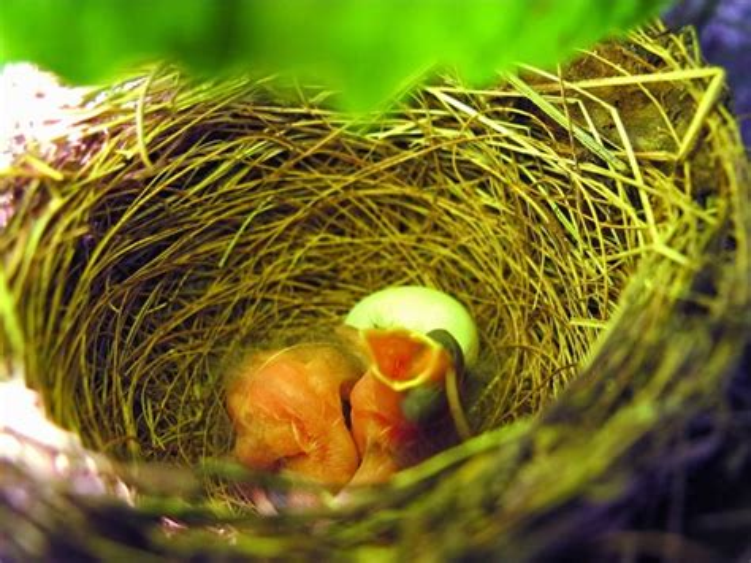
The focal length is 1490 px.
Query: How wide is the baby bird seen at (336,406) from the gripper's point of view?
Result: I'd say 2.3 cm.
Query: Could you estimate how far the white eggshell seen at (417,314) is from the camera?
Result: Around 24.5 cm.
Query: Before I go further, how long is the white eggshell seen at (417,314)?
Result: 2.0 cm or so.
